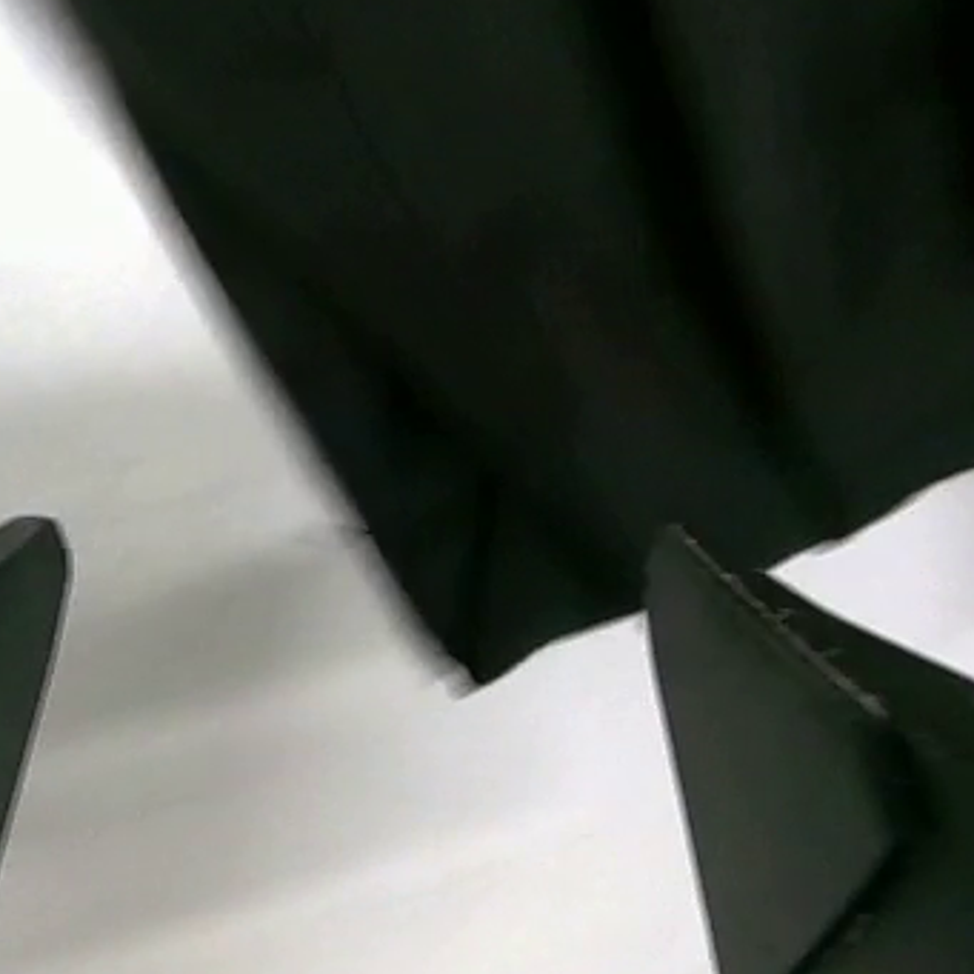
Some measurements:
### Is it a move to the right to line the TCP up with the clothing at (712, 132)? Return a boolean.
true

### Depth estimate for the clothing, please. Measure in inches.
Close to 9 in.

